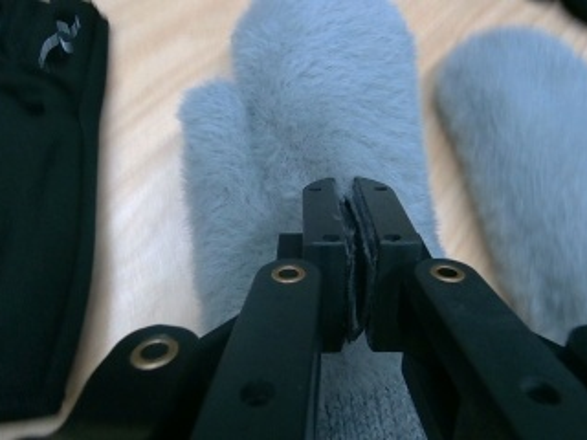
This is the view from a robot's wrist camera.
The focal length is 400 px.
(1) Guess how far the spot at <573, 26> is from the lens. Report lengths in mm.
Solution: about 233 millimeters
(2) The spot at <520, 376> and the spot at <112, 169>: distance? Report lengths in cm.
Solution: about 16.8 centimeters
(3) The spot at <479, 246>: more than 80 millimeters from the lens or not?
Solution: yes
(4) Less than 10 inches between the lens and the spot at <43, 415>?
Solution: yes
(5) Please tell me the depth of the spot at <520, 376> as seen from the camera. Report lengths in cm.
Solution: about 4.9 centimeters
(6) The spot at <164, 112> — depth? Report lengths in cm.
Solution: about 18.6 centimeters
